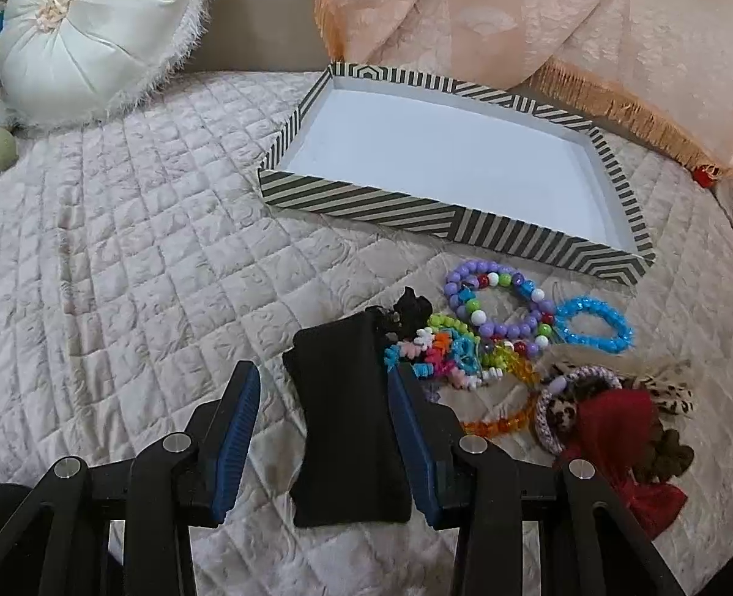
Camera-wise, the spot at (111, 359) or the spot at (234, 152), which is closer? The spot at (111, 359).
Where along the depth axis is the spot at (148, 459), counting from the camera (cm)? 6.8 cm.
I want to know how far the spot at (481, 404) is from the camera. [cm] 22.3 cm.
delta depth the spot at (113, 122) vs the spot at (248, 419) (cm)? 29.3 cm.
